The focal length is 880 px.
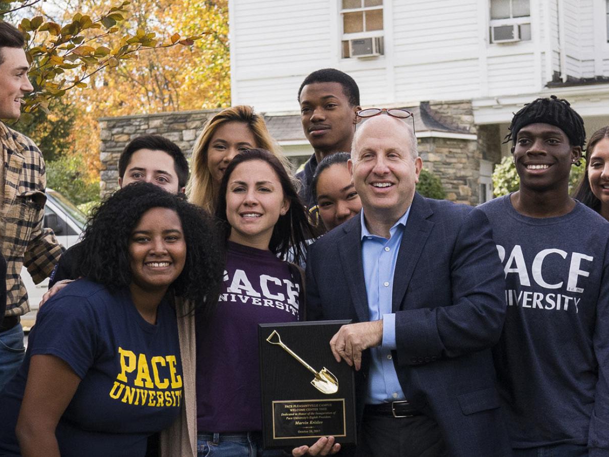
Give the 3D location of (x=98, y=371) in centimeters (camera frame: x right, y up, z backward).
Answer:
(-80, -55, -341)

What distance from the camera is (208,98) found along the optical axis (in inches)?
1124

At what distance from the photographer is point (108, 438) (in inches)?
136

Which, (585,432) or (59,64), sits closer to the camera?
(585,432)

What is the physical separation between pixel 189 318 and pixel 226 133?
5.24 feet

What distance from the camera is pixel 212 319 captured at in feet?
12.4

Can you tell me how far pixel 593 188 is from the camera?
201 inches

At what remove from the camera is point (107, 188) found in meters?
19.7

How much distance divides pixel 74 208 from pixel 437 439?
32.5 ft

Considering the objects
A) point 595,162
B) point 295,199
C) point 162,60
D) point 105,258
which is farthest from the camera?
point 162,60

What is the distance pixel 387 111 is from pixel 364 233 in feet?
1.82

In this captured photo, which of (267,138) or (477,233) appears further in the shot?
(267,138)

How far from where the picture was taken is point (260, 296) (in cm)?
384

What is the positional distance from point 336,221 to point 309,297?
3.33ft

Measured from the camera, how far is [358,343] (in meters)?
3.50

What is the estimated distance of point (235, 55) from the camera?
20.3 metres

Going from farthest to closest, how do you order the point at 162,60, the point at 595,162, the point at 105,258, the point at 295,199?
the point at 162,60
the point at 595,162
the point at 295,199
the point at 105,258

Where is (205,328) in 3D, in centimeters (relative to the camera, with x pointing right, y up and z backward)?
(-43, -43, -379)

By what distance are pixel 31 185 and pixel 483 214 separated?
90.0 inches

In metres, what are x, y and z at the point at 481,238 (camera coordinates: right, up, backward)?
(0.74, -0.04, -3.66)

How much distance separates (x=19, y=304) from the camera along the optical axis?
173 inches

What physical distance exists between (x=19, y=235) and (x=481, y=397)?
242 centimetres

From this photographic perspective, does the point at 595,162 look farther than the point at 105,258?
Yes
